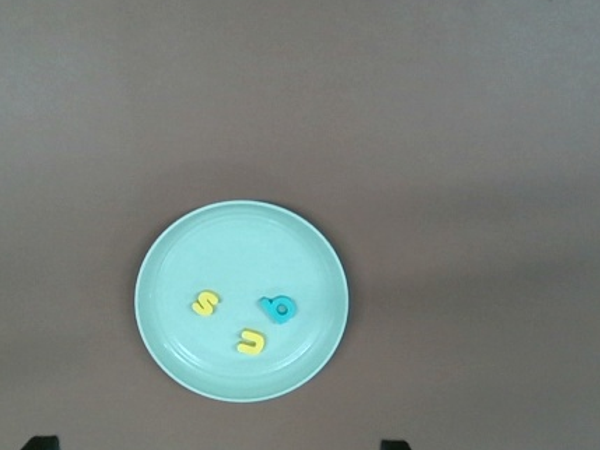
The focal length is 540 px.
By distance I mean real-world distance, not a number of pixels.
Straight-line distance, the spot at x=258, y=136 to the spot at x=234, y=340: 0.198 meters.
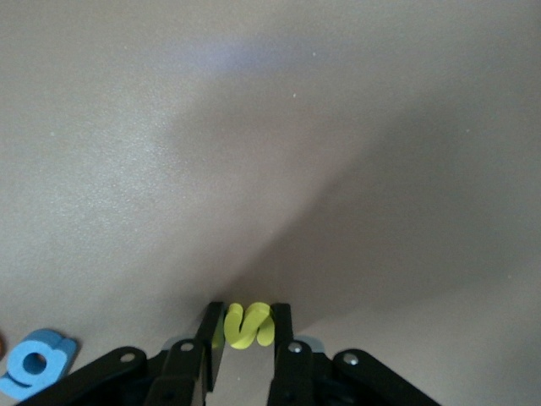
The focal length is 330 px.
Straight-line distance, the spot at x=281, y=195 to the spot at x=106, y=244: 0.083 meters.
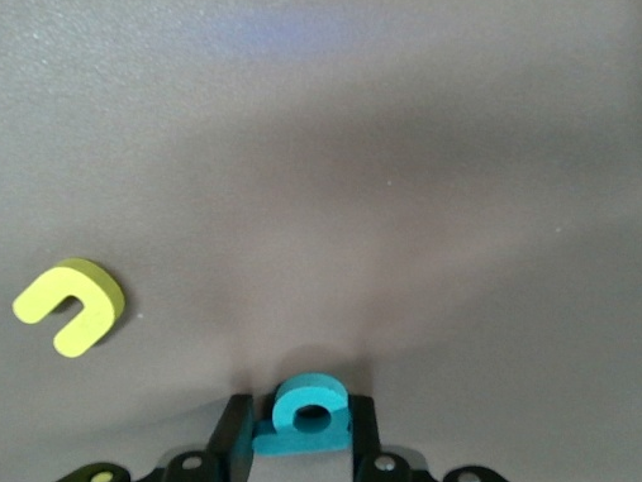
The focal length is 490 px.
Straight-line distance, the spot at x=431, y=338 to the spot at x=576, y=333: 0.046 meters.
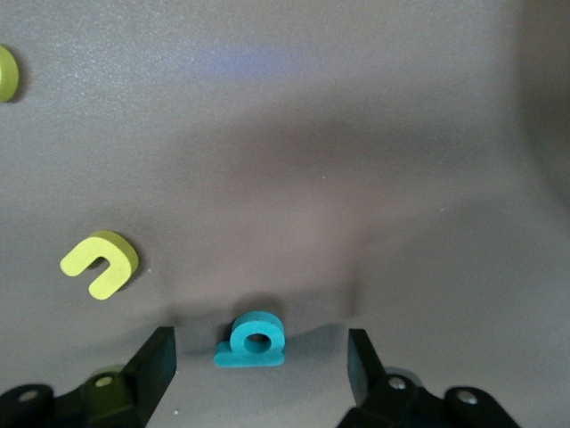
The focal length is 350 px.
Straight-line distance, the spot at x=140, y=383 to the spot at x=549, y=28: 0.188 meters.
